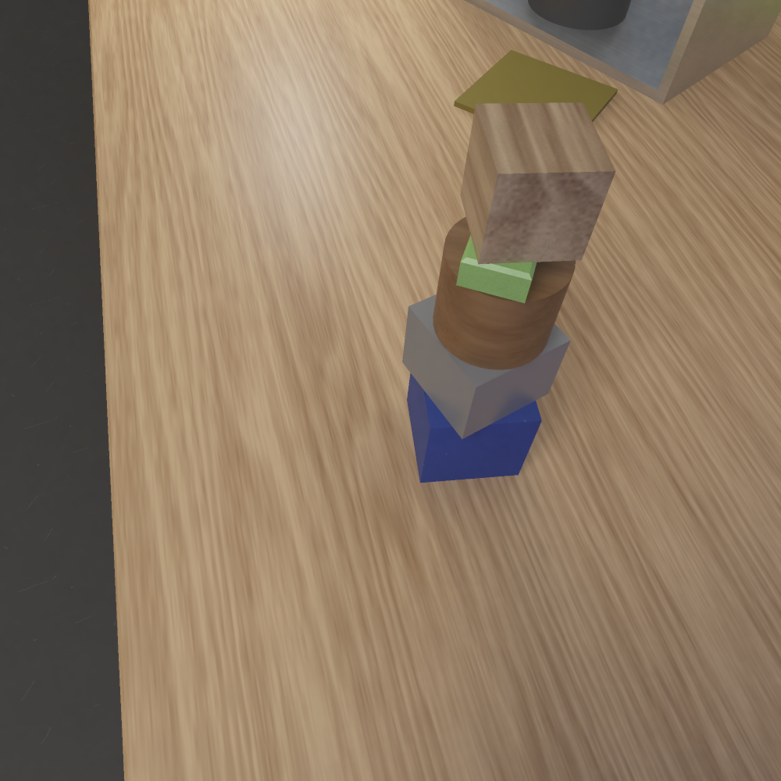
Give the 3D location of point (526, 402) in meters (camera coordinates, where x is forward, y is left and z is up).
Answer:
(0.313, -0.063, -0.006)

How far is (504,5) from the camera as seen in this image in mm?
635

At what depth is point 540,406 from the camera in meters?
0.380

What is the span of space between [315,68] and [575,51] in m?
0.230

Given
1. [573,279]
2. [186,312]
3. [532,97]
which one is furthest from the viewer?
[532,97]

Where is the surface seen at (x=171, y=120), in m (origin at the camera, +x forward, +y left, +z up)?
(0.517, 0.167, 0.206)

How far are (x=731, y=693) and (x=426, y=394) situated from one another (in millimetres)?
187

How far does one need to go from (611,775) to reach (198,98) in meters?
0.526

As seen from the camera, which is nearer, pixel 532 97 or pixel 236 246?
pixel 236 246

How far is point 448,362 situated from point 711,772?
0.199 m

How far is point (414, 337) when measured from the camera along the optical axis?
30.3cm

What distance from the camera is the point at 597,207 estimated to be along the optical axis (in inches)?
8.58

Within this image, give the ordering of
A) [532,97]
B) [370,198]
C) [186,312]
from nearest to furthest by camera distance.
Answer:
[186,312]
[370,198]
[532,97]

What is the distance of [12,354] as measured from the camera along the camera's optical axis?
1.150m

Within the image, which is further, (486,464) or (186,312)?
(186,312)

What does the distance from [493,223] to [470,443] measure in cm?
12.9

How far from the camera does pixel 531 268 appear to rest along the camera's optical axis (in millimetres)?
234

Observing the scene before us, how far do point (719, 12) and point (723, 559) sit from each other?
0.438 m

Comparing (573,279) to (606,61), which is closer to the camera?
(573,279)

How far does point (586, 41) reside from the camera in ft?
1.985

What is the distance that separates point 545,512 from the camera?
1.121 feet

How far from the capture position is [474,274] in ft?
0.780

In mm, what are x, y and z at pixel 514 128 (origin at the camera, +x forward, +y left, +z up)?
(217, -40, 84)
